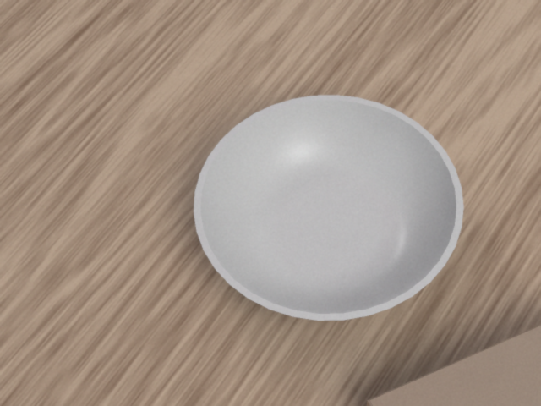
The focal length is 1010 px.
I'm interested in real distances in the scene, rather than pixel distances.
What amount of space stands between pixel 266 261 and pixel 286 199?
3.5 cm

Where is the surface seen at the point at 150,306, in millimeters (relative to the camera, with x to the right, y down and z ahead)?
(-53, 45, 443)

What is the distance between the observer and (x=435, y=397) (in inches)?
15.06

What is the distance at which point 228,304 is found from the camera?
442 mm

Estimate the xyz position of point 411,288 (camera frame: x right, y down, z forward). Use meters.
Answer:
(0.057, 0.035, 0.409)

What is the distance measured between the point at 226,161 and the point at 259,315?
72mm

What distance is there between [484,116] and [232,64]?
0.425 ft

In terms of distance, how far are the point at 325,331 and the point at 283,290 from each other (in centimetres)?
2.5

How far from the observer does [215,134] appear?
49.3cm

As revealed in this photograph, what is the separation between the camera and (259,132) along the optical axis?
46.5 centimetres

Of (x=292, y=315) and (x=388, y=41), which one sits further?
(x=388, y=41)

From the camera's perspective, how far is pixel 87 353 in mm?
432

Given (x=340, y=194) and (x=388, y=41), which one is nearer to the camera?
(x=340, y=194)

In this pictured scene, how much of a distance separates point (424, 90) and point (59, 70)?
18.7cm

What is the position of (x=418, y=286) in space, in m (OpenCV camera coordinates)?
(0.060, 0.034, 0.410)

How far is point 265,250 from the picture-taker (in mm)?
451

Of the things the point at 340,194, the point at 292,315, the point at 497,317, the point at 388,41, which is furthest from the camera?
the point at 388,41

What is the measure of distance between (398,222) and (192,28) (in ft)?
0.53

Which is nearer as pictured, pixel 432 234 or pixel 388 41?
pixel 432 234

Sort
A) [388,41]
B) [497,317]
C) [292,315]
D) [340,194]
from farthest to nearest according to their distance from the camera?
[388,41] > [340,194] > [497,317] > [292,315]

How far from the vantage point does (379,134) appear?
466 millimetres

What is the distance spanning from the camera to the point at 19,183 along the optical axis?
19.01 inches

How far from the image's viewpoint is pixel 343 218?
45.8cm
